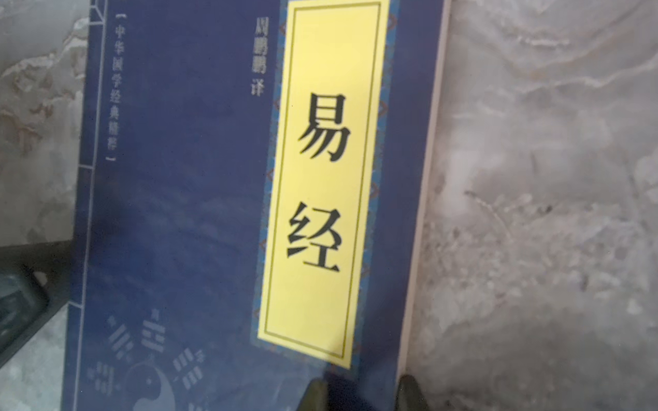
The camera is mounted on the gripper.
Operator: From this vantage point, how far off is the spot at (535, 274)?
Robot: approximately 0.081 m
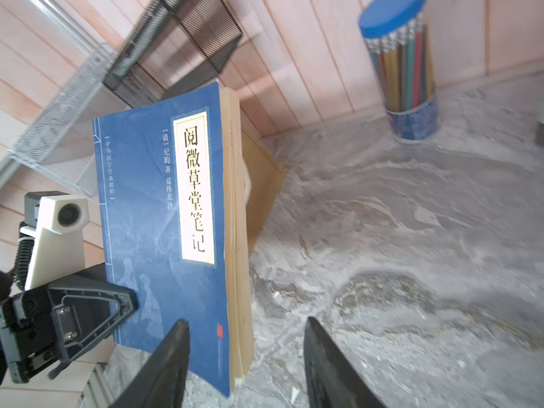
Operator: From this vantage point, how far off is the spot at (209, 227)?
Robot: approximately 0.157 m
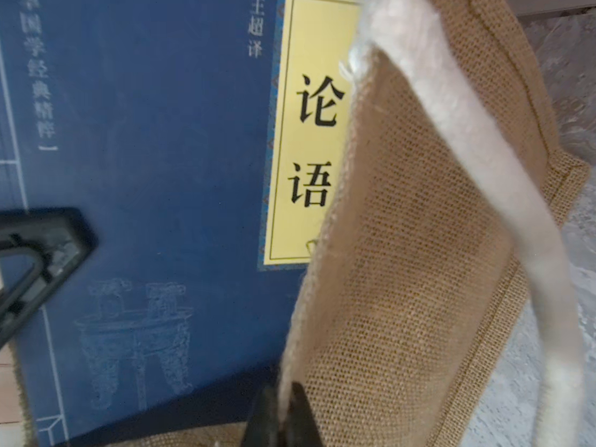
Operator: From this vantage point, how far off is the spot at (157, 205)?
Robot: approximately 0.113 m
